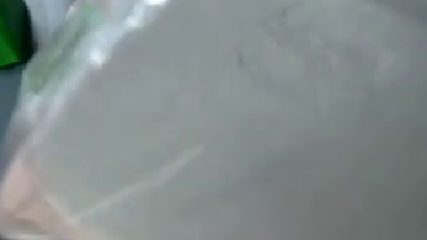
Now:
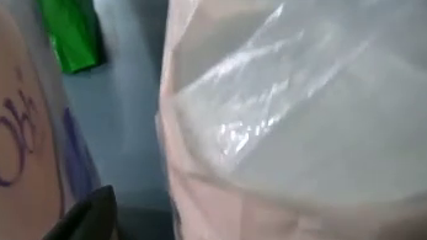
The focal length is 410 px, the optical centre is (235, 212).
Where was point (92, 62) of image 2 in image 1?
[15, 59]
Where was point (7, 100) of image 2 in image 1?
out of view
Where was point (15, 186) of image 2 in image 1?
out of view
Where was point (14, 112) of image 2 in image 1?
out of view
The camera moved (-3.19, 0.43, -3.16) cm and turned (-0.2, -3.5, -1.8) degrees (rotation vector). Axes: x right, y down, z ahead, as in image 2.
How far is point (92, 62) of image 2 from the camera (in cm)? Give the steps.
Match in image 1: (15, 59)
Lens distortion: small
Corrected for the turn = (15, 59) rotated by (0.2, 3.5, 1.8) degrees = (51, 56)
Shift in x = 51 − 92 = -41 px
Pixels from centre = 51 − 235 = -184 px
Depth = (focal length × move right − pixels from centre × move ahead) ÷ shift = (410 × (-3.19) − (-184) × (-3.16)) ÷ (-41) = (-1307.9 − 581.44) ÷ (-41) = -1889.34 ÷ (-41) = 46.1 cm
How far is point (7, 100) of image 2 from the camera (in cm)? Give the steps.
Match in image 1: out of view, so can't triangulate
Depth by eye ≈ 12.8 cm
